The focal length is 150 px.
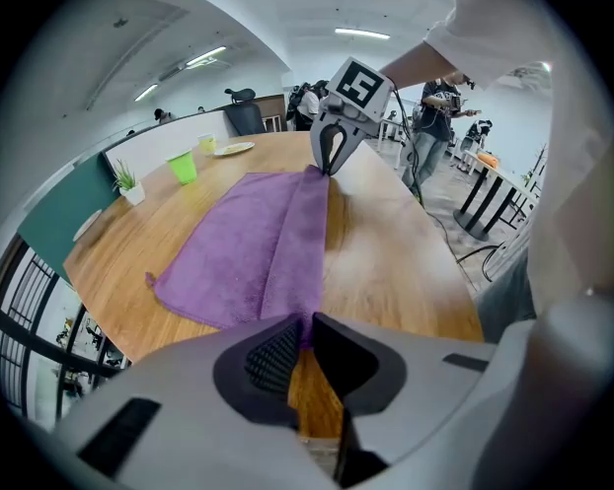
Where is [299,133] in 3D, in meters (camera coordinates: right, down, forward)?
(-0.036, -0.565, 0.643)

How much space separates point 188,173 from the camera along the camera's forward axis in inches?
11.31

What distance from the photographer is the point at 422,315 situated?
0.10 metres

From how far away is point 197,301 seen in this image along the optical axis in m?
0.11

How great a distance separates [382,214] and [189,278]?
251mm

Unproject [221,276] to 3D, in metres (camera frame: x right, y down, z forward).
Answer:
(-0.083, 0.031, 0.132)

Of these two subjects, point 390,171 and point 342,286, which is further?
point 390,171

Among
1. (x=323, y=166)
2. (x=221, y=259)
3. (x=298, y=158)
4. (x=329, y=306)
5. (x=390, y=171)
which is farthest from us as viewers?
(x=298, y=158)

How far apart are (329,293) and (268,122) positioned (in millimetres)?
5634

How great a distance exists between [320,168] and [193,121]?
1.08 m

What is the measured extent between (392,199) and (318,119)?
19.1 cm

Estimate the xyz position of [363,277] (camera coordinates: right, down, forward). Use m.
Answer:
(0.052, 0.030, 0.131)

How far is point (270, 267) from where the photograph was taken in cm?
14.3

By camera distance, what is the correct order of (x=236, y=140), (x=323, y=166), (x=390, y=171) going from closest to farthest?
(x=323, y=166) < (x=390, y=171) < (x=236, y=140)

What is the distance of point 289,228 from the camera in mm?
172

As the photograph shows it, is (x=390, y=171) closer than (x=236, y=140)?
Yes

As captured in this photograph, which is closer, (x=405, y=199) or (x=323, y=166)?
(x=405, y=199)

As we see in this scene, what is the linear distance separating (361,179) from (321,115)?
0.463 ft

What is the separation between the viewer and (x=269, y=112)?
377.4 cm

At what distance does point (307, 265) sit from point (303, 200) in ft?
0.36

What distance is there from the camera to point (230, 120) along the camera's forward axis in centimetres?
98.6

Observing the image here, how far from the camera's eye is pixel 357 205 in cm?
20.8

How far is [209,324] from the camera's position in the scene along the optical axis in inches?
4.00
